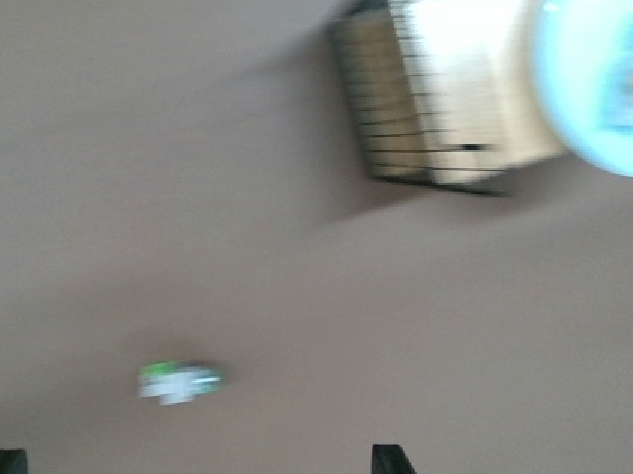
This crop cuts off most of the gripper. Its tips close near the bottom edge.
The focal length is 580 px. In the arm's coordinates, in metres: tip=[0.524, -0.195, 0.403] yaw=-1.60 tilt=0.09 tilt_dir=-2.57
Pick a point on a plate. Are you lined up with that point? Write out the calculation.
Plate: at (623, 62)
Spot straight below the gripper: (208, 236)
Offset right in the image ≈ 0.286 m
Offset up in the image ≈ 0.138 m
Image right, in the arm's axes = (cos(yaw), sin(yaw)) = (cos(-1.60), sin(-1.60)) = (-0.029, -1.000)
Image up, in the arm's axes = (-sin(yaw), cos(yaw)) = (1.000, -0.029)
Move = offset right × image right + offset up × image up = 0.286 × (-0.029, -1.000) + 0.138 × (1.000, -0.029) = (0.130, -0.290) m
Goal = tip + move = (0.524, -0.195) + (0.130, -0.290) = (0.654, -0.485) m
Length of the move = √(0.130² + (-0.290)²) = 0.318 m
Lined up (within 0.02 m)? 0.318 ≥ 0.02, so no
